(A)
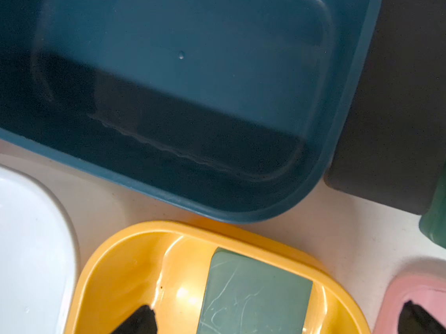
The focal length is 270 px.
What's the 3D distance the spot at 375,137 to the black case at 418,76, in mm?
44 mm.

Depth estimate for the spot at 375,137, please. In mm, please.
152 mm.

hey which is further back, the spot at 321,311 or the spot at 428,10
The spot at 321,311.

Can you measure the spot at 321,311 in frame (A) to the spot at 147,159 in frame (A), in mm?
160 mm.

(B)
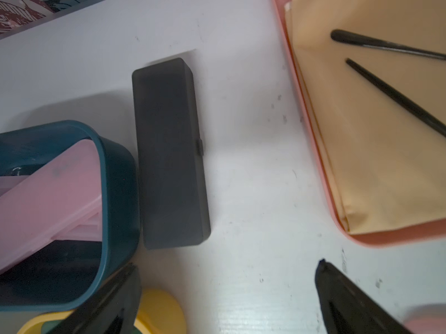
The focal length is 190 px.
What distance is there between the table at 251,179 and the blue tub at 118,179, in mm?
136 mm.

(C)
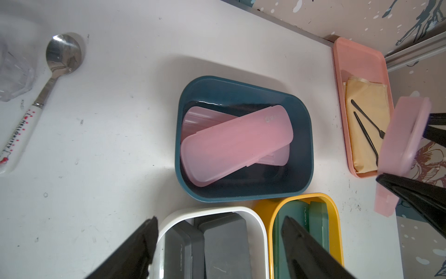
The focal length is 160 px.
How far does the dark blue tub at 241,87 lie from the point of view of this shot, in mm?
255 mm.

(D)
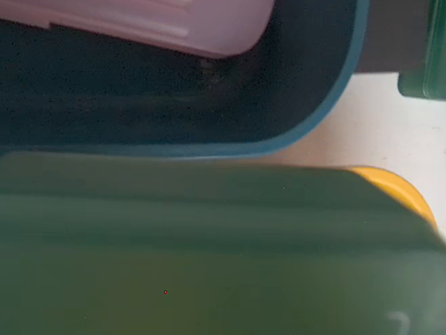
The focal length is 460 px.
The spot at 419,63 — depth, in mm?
258 mm.

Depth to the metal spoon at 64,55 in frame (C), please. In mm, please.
203 mm.

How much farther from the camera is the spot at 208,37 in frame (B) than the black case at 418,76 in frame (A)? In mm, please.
91 mm.

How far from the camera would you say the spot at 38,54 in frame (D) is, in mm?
196 mm.

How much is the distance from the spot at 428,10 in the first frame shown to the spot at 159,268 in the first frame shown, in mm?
248 mm.

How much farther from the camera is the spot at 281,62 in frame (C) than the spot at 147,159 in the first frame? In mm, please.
183 mm.

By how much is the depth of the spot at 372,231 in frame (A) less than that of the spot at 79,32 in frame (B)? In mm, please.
104 mm.

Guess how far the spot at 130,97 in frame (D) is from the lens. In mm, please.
216 mm.

